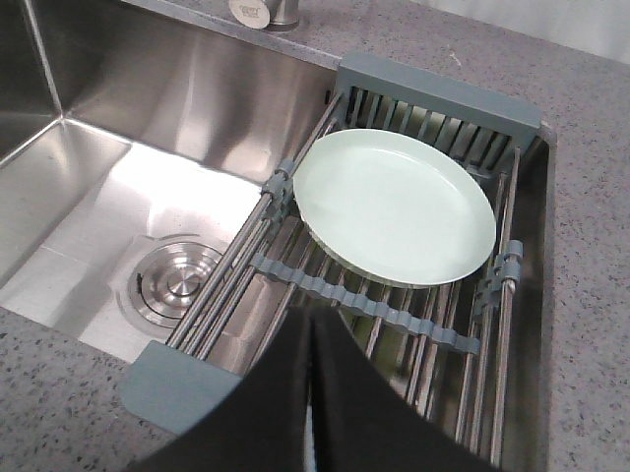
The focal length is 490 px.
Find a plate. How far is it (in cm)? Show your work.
Pixel: (395, 210)
Edges: (303, 159), (485, 260)
Apparent size = √((485 - 303)² + (260 - 159)²) = 208 px
True size ≈ 16.6 cm
Depth = focal length · true size / apparent size = 490 · 16.6 / 208 = 39.1 cm
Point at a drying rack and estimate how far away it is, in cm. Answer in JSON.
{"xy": [486, 130], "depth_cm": 44.8}
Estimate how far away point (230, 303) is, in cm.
30.9
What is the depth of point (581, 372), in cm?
27.1
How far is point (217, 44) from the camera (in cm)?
49.6
